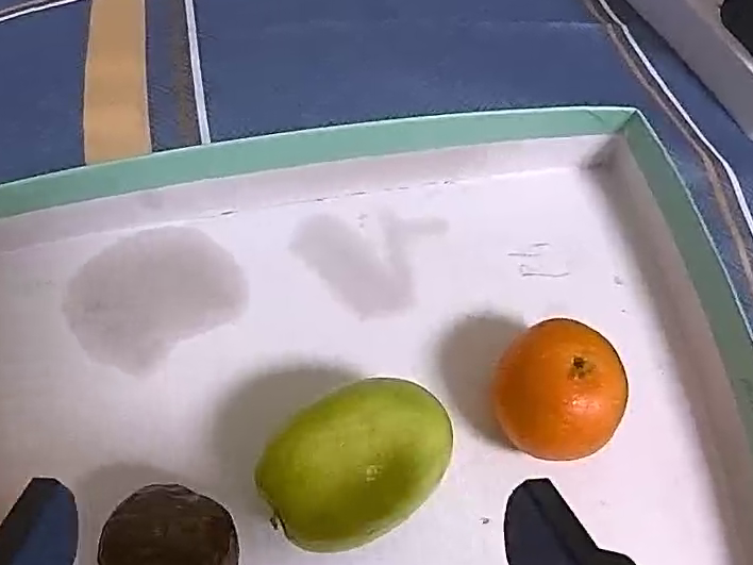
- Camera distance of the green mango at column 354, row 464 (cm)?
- 14.5 cm
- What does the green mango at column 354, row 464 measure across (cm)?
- 4.8 cm
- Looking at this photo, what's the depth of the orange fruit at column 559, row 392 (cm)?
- 15.4 cm
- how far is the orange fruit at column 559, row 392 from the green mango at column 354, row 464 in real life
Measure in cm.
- 5.6 cm
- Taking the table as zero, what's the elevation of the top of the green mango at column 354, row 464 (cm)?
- 3.4 cm
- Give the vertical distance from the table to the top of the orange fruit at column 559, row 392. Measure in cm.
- 3.1 cm
